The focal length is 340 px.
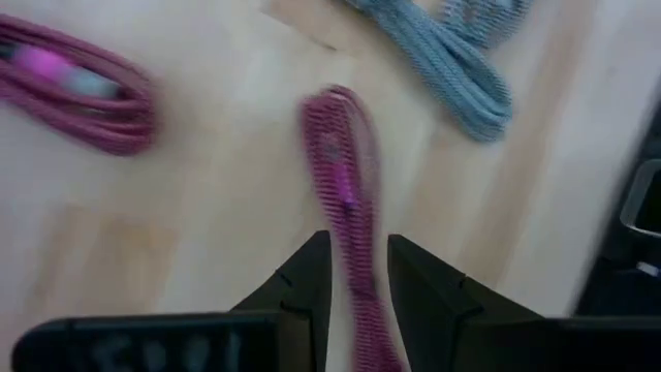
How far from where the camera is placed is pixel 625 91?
0.178 m

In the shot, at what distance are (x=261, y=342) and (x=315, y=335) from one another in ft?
0.087

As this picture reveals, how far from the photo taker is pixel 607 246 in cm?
19.7

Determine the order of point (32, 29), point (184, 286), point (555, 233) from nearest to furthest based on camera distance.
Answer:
point (32, 29) → point (184, 286) → point (555, 233)

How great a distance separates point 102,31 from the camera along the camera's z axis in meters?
0.105

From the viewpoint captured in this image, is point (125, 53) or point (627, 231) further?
point (627, 231)

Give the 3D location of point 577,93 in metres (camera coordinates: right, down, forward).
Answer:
(0.124, -0.049, 0.168)

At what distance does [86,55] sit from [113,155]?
32mm

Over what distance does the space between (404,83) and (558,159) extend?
99mm

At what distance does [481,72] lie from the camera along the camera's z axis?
145mm

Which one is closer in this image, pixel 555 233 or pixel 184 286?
pixel 184 286

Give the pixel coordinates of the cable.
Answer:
(341, 196)

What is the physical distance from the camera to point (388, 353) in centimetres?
15.4

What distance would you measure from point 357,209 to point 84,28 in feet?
0.362

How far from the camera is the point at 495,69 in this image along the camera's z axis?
14.8cm

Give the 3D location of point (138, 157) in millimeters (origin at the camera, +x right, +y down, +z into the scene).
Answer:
(-67, -11, 115)

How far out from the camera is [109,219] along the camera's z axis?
0.379 ft

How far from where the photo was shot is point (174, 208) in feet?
0.398
